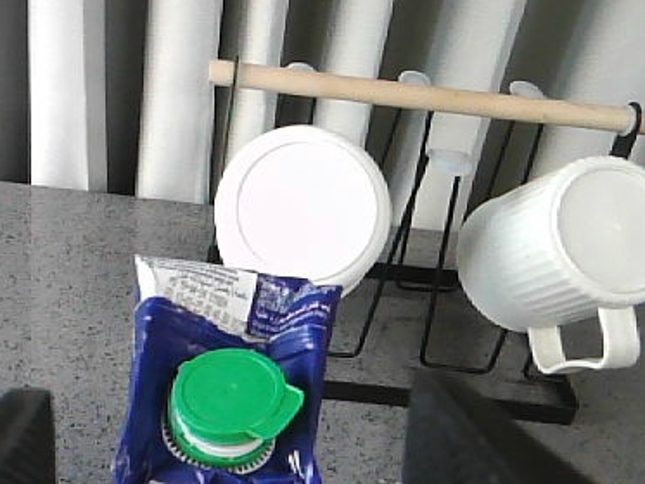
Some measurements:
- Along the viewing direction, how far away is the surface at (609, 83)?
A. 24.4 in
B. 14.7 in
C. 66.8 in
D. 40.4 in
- A. 24.4 in
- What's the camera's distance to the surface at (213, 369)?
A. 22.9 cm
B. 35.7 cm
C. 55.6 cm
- A. 22.9 cm
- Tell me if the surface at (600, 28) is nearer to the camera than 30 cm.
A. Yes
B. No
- B. No
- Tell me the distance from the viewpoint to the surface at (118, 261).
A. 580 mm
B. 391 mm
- A. 580 mm
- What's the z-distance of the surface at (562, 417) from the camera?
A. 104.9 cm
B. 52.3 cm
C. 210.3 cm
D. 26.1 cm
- B. 52.3 cm
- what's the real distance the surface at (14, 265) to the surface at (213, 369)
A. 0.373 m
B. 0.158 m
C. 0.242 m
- A. 0.373 m
